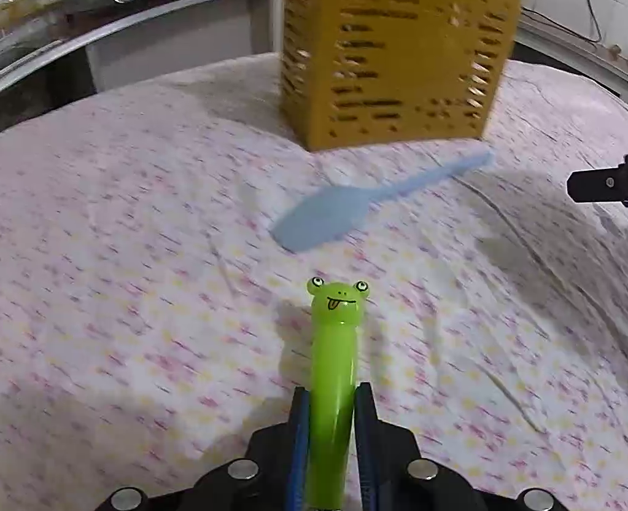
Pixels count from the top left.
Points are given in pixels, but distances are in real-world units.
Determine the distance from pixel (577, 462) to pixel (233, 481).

143 millimetres

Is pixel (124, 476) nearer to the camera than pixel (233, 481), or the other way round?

Pixel (233, 481)

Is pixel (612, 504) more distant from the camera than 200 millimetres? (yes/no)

No

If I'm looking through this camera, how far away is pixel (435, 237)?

194 millimetres

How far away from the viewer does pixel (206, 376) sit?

137 millimetres

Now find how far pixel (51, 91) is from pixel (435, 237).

917 millimetres

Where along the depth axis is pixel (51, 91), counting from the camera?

672 millimetres

